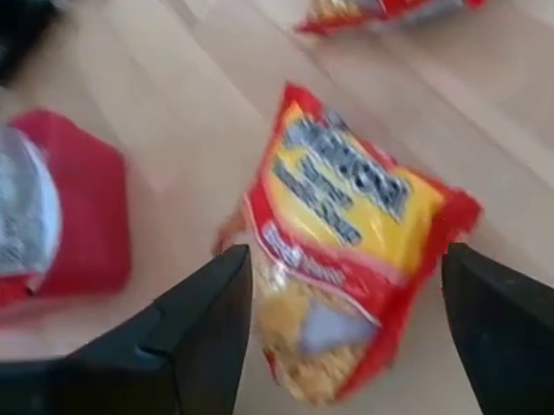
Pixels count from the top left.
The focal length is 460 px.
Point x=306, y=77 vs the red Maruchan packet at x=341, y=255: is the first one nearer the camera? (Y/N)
N
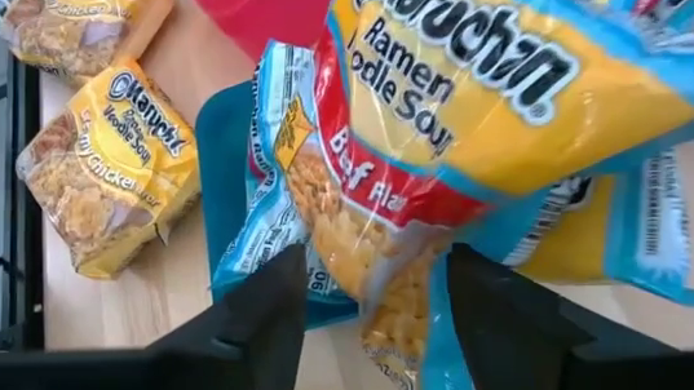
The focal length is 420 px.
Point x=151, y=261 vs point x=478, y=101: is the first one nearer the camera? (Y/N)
N
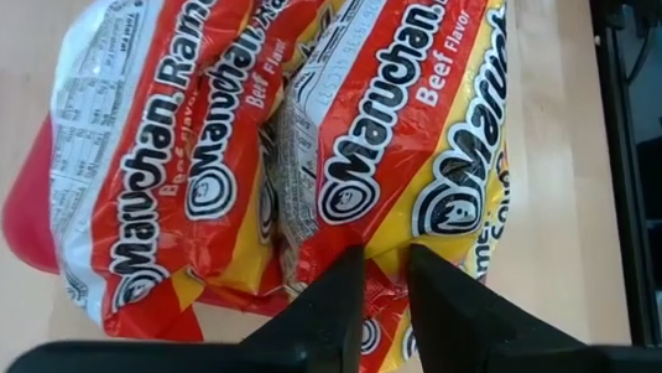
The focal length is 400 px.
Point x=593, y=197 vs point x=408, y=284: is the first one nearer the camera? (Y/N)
N
